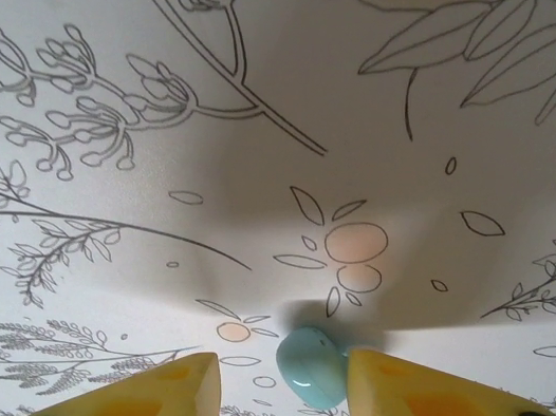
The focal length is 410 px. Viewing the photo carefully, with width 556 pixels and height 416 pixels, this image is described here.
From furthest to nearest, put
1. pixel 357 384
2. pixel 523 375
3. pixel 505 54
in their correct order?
pixel 523 375 → pixel 357 384 → pixel 505 54

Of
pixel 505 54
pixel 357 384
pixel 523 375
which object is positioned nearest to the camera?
pixel 505 54

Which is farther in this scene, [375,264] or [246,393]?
[246,393]

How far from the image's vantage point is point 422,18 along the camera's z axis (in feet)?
0.20

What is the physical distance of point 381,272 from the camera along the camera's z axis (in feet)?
0.29

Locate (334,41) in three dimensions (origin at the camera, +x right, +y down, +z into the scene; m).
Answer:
(0.009, -0.025, 0.063)

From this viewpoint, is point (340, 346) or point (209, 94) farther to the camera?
point (340, 346)

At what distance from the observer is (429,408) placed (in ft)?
0.23

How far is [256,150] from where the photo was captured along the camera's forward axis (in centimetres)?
7.5

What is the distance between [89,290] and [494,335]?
9.9 cm

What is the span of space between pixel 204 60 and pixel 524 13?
47 millimetres

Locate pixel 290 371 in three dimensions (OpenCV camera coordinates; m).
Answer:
(0.003, 0.038, 0.096)

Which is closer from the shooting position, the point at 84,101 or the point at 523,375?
the point at 84,101

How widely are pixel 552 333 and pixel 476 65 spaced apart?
6.7 centimetres

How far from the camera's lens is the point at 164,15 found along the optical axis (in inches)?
2.49

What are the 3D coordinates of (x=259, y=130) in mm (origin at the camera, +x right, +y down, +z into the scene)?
(-3, -14, 73)

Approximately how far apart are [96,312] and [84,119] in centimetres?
5.5

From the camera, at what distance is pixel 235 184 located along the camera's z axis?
0.08 m

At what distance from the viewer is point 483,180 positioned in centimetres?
7.3

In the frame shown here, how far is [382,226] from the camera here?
8.1 cm

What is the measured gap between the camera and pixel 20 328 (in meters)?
0.12

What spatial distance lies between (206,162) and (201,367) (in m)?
0.04
